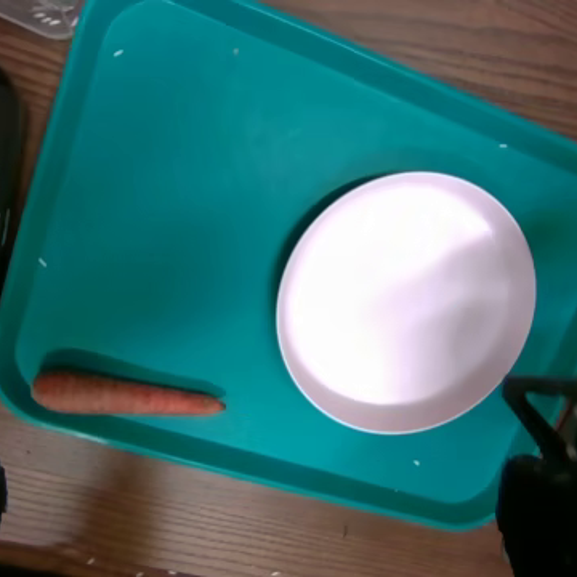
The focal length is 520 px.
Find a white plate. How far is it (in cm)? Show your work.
Position in the image: (406, 303)
Edges: (406, 173), (406, 431)
Size in pixels = 431 - 173 = 258 px
Actual size ≈ 18.8 cm
Distance from the camera = focal length × actual size / size in pixels = 520 × 18.8 / 258 = 37.9 cm
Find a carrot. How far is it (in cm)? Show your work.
Position in the image: (76, 393)
Edges: (32, 391), (210, 395)
Size in pixels = √((210 - 32)² + (395 - 391)²) = 178 px
Actual size ≈ 11.8 cm
Distance from the camera = focal length × actual size / size in pixels = 520 × 11.8 / 178 = 34.5 cm
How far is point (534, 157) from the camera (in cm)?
36.4
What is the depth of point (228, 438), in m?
0.387
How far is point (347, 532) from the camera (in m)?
0.424
